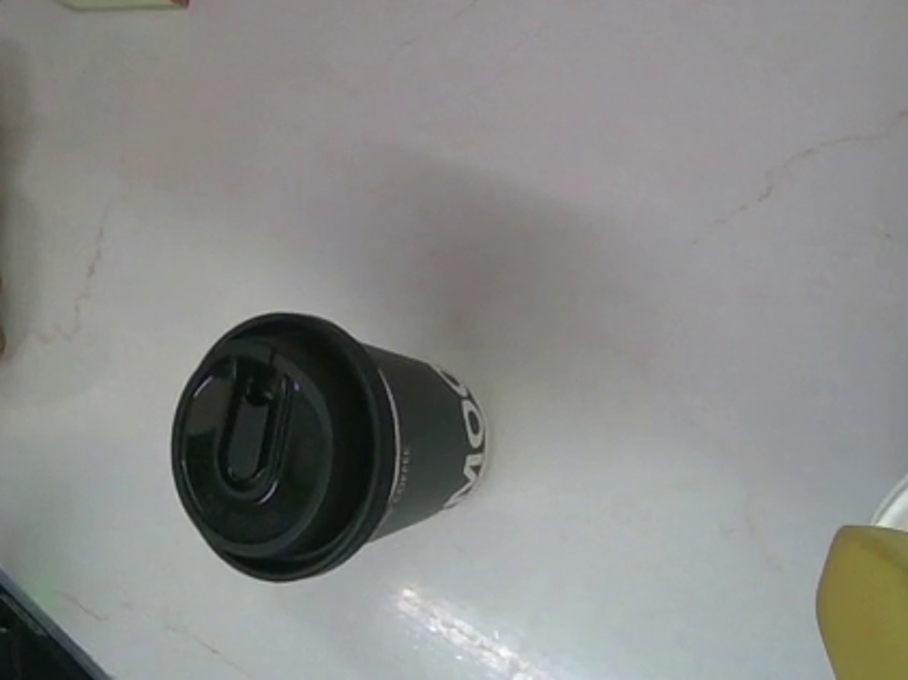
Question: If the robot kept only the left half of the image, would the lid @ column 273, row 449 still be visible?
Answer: yes

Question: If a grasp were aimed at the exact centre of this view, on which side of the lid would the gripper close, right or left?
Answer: right

